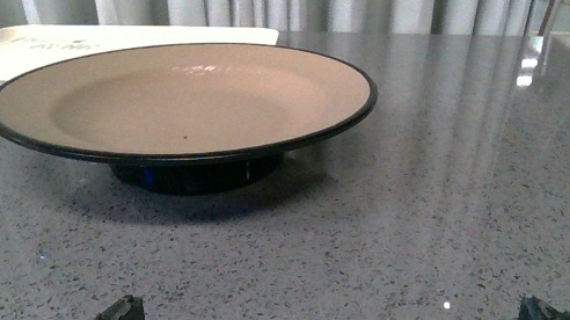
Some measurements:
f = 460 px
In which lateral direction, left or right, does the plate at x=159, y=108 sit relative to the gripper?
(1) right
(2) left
2

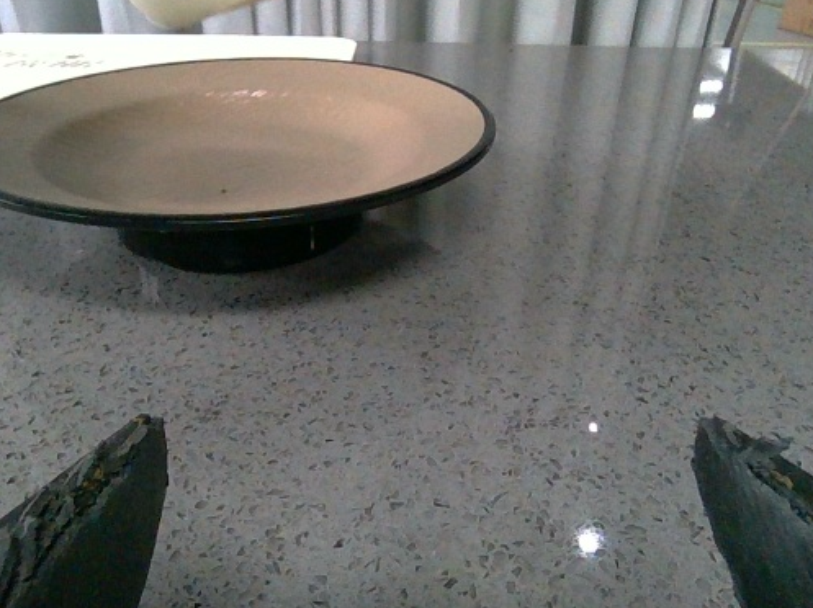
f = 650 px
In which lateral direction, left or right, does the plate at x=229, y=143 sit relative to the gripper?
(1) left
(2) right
1

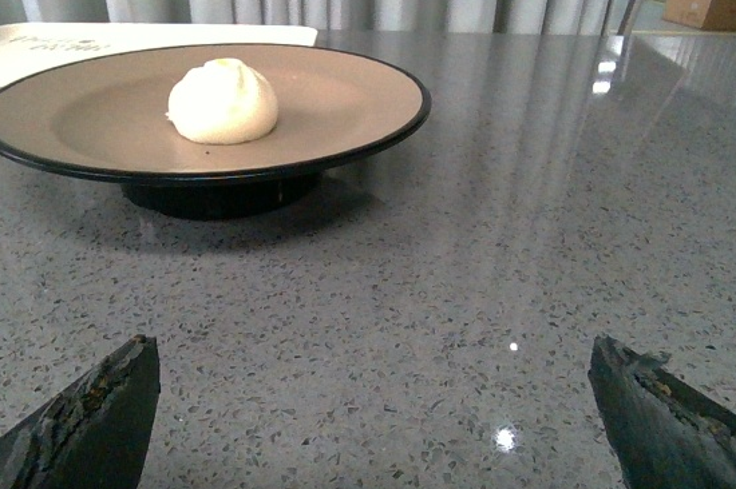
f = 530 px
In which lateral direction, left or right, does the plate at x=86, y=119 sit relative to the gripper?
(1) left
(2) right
1

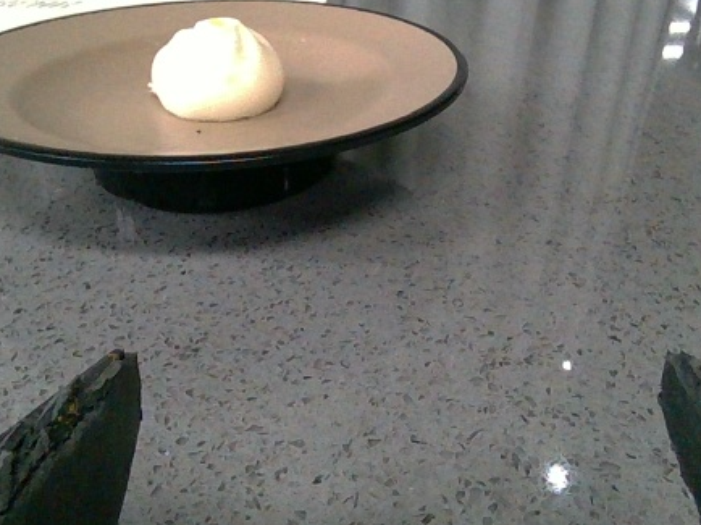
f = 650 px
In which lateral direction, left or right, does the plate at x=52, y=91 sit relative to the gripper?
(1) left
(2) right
1

